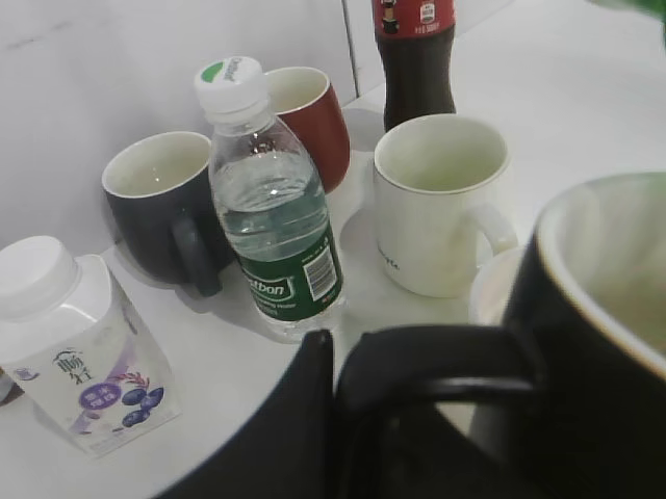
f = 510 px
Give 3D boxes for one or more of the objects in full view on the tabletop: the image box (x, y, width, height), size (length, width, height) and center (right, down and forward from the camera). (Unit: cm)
white mug: [374, 114, 143, 183], [10.5, 7.8, 8.7], [6.9, -2.1, 32.9] cm

